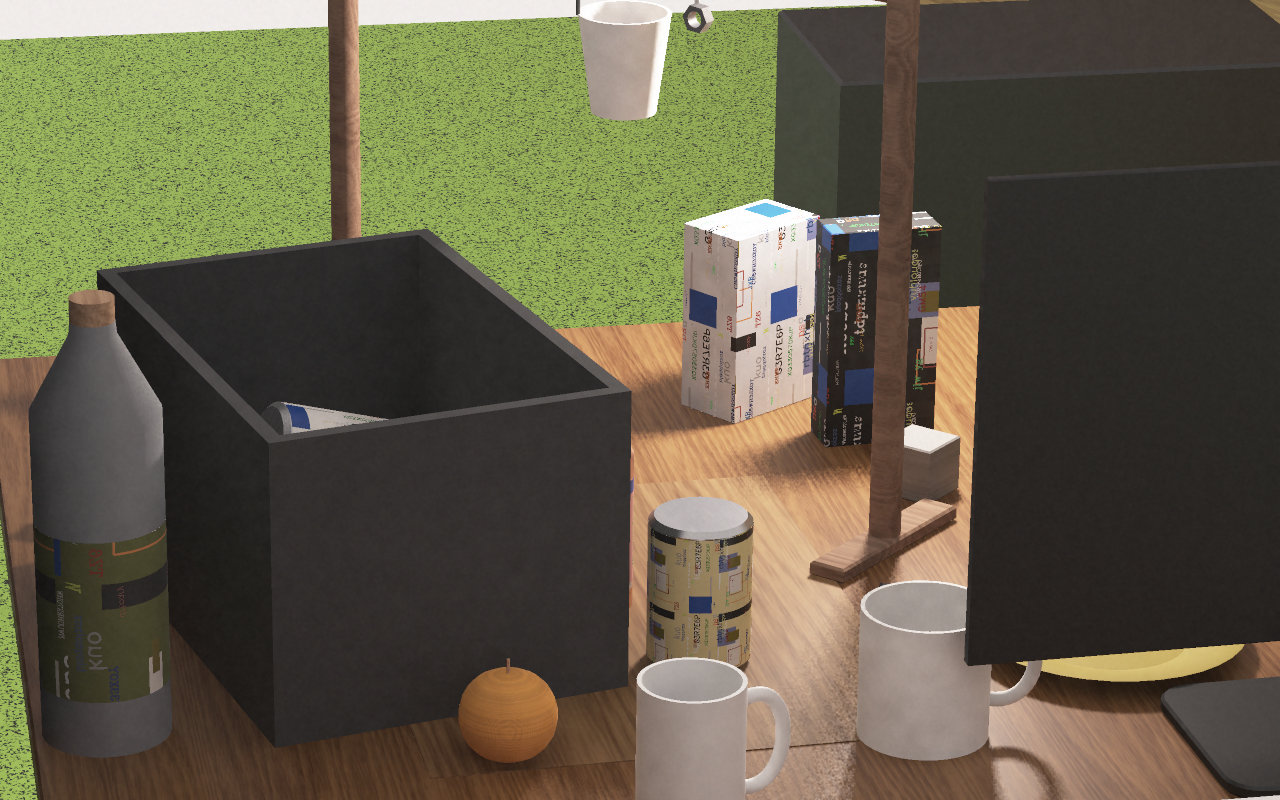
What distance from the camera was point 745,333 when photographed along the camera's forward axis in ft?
11.012

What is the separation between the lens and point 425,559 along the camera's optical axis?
2791 millimetres

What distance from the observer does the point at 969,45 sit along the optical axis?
463.7 cm

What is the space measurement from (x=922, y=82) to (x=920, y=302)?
1235 millimetres

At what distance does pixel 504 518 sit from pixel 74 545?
0.292 metres

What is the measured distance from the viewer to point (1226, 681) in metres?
2.889

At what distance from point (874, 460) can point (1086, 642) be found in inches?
15.22

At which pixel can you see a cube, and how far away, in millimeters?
[929,463], 3202 millimeters

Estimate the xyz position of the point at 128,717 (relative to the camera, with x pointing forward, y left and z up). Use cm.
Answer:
(277.1, 34.2, -21.2)

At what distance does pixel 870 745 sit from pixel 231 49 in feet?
15.601

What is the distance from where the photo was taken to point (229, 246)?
20.861 ft

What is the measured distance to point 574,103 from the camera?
710.3 centimetres

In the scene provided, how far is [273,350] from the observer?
3.106 metres

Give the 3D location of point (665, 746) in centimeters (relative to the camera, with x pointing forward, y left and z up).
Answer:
(262.3, -1.6, -21.9)

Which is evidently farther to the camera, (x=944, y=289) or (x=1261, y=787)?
(x=944, y=289)

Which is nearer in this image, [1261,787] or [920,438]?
[1261,787]

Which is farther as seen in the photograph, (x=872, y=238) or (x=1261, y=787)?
(x=872, y=238)

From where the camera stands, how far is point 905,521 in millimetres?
3153
